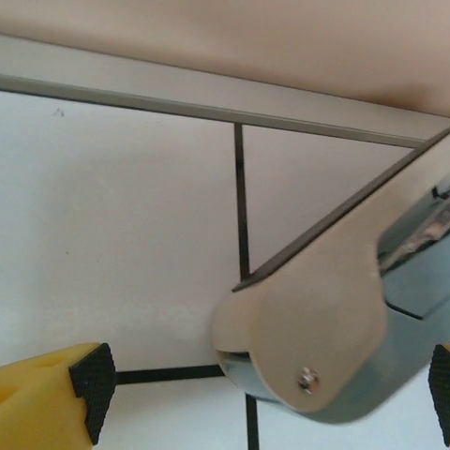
To fix the centring error on the metal rail at pixel (x=156, y=92), should the camera be rotated right or left? Left.
To push the stapler at pixel (x=343, y=309) toward the metal rail at pixel (x=156, y=92), which side of the stapler at pixel (x=343, y=309) does my hand go on, right or left, from the camera's view? Right.
A horizontal line sweeps down the photo from the top edge. Which of the metal rail at pixel (x=156, y=92) or the stapler at pixel (x=343, y=309) does it touch first? The metal rail.
Cutting away the image from the bottom up, is the stapler at pixel (x=343, y=309) gone before the metal rail at pixel (x=156, y=92)? Yes.
If the metal rail at pixel (x=156, y=92) and the stapler at pixel (x=343, y=309) swapped places, would the metal rail at pixel (x=156, y=92) look smaller to the camera afterward? No.
